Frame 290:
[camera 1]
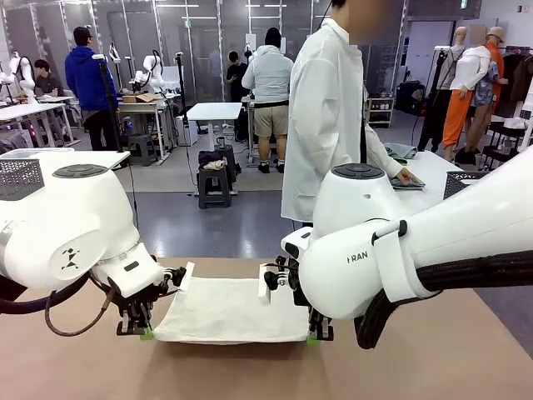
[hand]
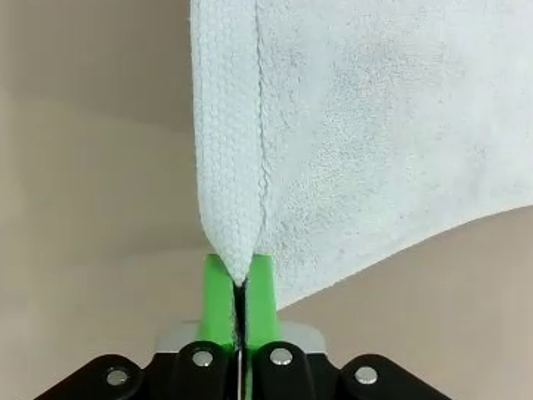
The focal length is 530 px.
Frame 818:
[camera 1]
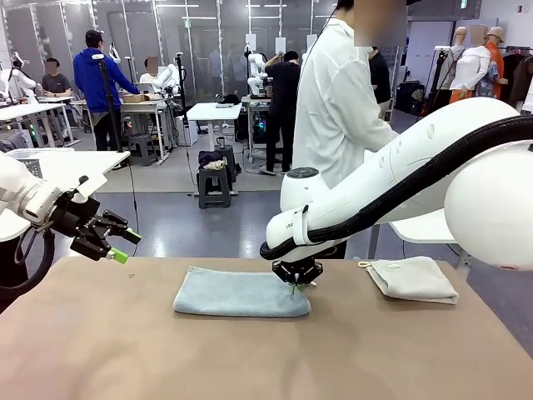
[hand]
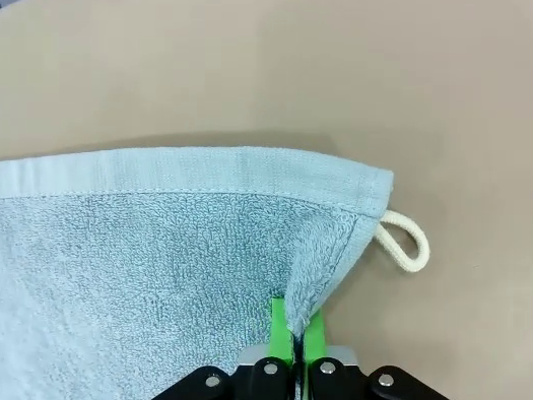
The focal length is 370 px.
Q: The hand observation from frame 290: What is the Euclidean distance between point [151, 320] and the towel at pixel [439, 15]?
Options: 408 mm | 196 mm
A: 196 mm
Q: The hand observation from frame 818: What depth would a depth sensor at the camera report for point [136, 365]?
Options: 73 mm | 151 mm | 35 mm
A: 151 mm
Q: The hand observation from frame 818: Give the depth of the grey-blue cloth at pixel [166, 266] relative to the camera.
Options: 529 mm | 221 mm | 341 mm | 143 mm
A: 143 mm
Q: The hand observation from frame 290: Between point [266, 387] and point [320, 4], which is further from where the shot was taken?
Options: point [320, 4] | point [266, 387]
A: point [320, 4]
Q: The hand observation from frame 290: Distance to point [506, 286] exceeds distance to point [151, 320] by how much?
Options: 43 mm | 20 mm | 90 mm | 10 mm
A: 43 mm
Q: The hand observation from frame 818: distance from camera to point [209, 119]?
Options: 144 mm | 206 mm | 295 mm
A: 144 mm
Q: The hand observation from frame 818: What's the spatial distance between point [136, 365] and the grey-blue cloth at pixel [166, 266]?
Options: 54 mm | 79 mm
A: 54 mm
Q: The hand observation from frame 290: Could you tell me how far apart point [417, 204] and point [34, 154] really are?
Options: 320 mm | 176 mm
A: 176 mm
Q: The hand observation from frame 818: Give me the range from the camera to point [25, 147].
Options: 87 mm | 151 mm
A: 151 mm
